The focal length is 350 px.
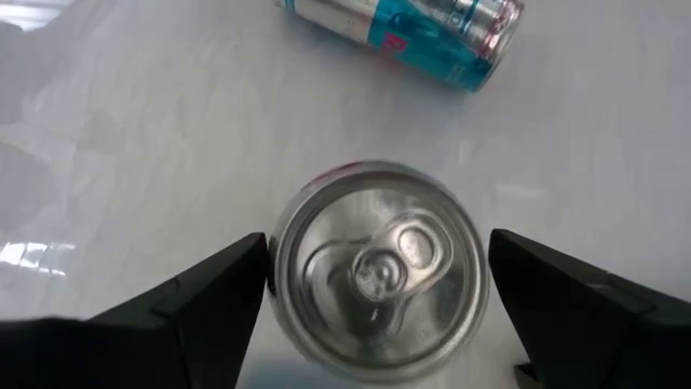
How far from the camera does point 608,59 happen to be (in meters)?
0.23

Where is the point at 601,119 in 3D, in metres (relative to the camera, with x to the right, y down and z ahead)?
(0.166, -0.048, 0.222)

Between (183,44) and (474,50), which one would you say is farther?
(183,44)

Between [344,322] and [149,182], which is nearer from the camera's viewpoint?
[344,322]

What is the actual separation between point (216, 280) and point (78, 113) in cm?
21.9

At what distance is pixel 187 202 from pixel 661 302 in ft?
0.71

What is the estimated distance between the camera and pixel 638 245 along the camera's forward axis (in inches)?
8.35

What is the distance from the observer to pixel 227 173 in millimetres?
217

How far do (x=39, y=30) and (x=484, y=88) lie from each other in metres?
0.29

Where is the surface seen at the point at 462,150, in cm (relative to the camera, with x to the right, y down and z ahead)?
(7.5, -2.7, 21.9)

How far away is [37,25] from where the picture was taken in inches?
9.02

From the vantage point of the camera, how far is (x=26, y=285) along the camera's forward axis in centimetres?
20.9

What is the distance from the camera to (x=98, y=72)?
8.86 inches

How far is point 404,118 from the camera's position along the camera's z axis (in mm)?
222

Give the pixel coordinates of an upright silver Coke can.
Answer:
(376, 269)

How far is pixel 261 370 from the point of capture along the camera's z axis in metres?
0.20

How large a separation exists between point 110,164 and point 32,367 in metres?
0.22

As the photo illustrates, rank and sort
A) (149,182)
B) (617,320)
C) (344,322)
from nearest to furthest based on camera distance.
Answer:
1. (617,320)
2. (344,322)
3. (149,182)
